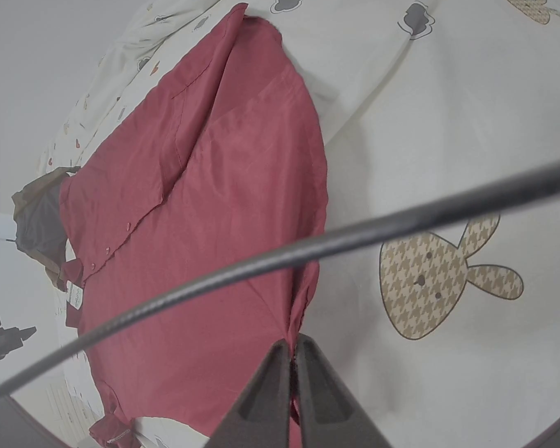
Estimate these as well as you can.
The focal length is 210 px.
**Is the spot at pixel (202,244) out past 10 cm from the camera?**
Yep

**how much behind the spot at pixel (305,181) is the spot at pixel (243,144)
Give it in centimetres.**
3.6

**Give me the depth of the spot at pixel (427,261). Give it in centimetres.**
9.6

